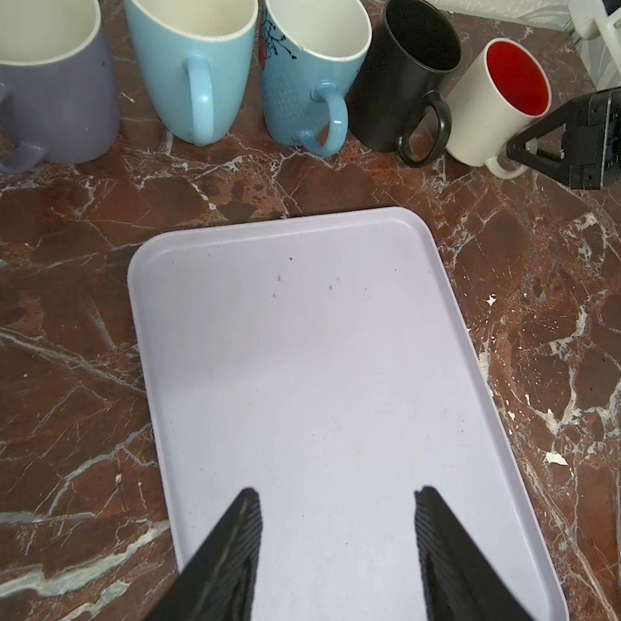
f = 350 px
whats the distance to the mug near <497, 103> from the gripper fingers It's 14.2 in.
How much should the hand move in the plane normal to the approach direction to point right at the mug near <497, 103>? It's 6.0 in to the right and 4.1 in up in the gripper's frame.
